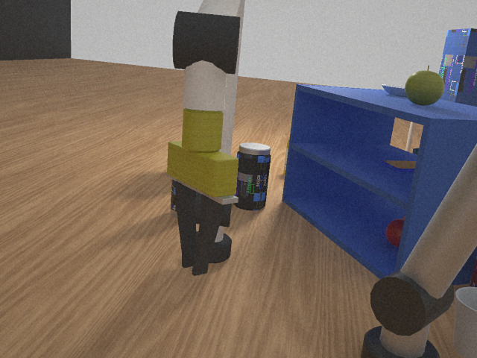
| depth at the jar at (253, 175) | 111.4 centimeters |
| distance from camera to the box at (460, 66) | 129.8 centimeters |
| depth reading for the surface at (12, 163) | 133.3 centimeters |
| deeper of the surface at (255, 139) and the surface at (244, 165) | The surface at (255, 139) |
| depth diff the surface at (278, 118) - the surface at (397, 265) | 179.3 centimeters |
